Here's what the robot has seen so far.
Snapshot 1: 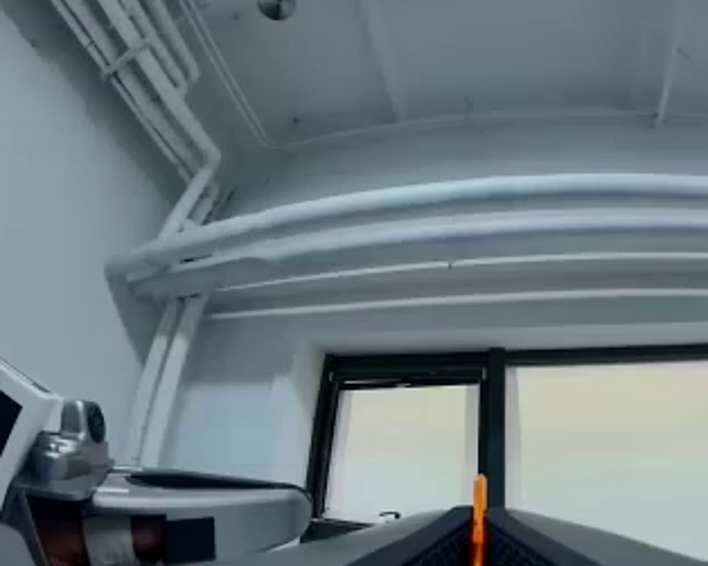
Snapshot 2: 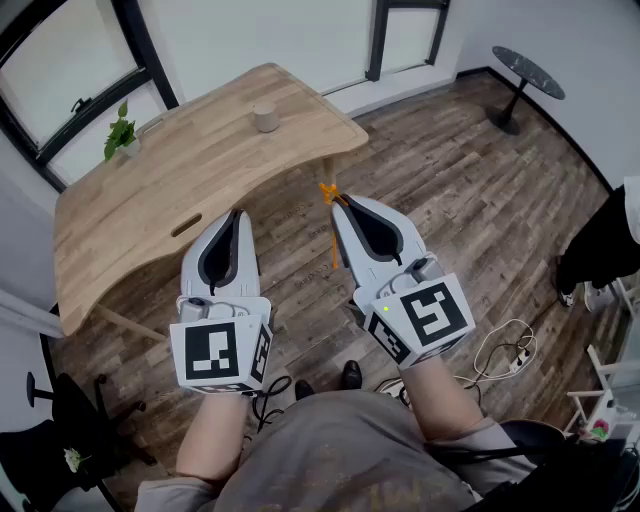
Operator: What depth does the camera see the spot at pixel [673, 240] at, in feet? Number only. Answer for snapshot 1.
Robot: 3
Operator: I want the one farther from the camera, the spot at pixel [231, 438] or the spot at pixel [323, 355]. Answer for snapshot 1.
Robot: spot at pixel [323, 355]
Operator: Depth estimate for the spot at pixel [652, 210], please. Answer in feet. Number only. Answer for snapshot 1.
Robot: 3
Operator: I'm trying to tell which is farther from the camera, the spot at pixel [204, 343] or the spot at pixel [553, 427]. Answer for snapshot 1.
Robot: spot at pixel [204, 343]
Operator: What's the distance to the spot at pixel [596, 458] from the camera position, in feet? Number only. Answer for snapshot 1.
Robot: 3
